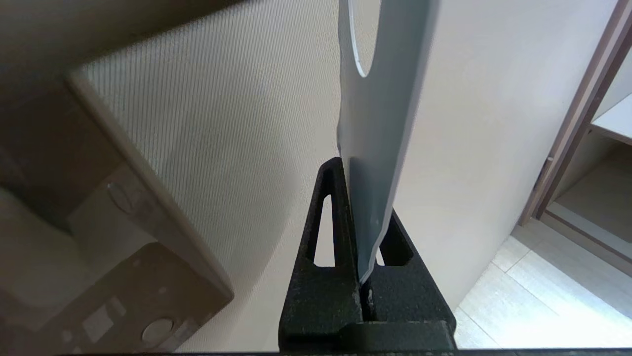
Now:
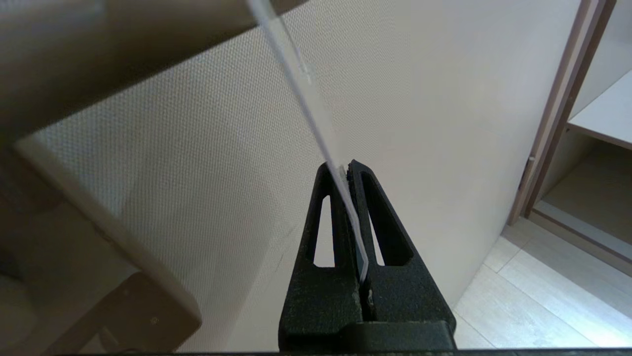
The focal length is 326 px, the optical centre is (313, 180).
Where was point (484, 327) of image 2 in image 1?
[489, 324]
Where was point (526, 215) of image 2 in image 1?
[538, 216]
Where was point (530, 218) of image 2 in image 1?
[542, 219]
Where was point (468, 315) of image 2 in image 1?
[474, 312]
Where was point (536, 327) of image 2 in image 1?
[542, 328]
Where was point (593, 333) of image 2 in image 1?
[600, 338]
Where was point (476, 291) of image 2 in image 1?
[483, 289]
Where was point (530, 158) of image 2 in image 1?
[548, 158]
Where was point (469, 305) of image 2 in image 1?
[475, 303]
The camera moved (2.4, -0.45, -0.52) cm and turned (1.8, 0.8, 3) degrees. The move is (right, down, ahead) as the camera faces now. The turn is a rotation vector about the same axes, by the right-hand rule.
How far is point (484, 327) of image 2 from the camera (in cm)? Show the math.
Match in image 1: (489, 324)
Lens distortion: small
Corrected for the turn = (489, 324) rotated by (-1.8, -0.8, -3) degrees = (493, 326)
Disparity in x = 493 - 484 = 9 px, too small to triangulate
Depth ≈ 90.8 cm
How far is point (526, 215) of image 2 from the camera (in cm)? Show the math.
Match in image 1: (538, 216)
Lens distortion: small
Corrected for the turn = (538, 216) rotated by (-1.8, -0.8, -3) degrees = (534, 214)
Disparity in x = 534 - 526 = 8 px, too small to triangulate
Depth ≈ 105.7 cm
